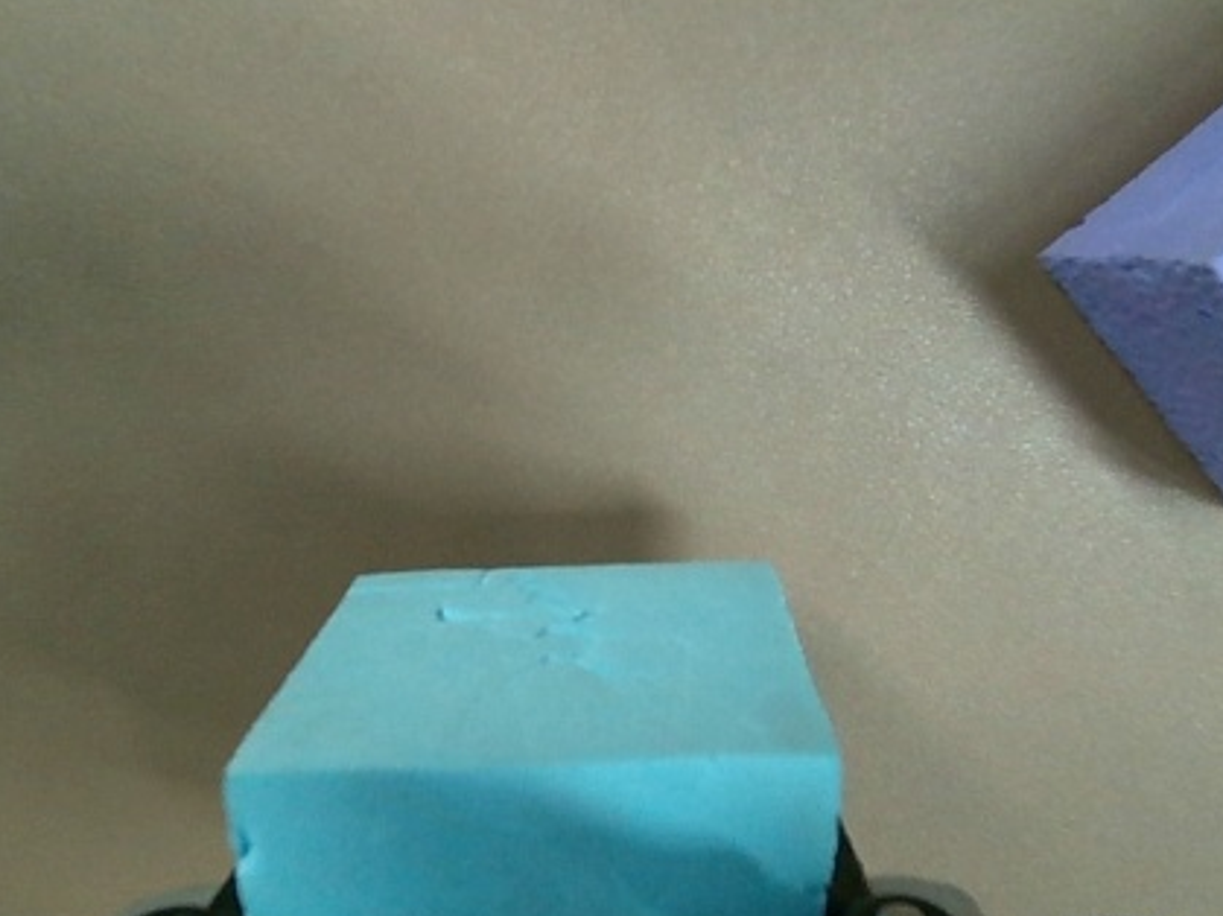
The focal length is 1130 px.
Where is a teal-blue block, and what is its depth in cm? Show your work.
Location: (535, 794)
Endpoints: (232, 828), (836, 828)
Apparent span = 836 − 232 = 604 px
Physical span ≈ 5.9 cm
Depth = focal length × physical span ÷ apparent span = 1130 × 5.9 ÷ 604 = 11.0 cm
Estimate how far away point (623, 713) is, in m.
0.118
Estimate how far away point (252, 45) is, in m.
0.184
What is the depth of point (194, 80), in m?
0.184
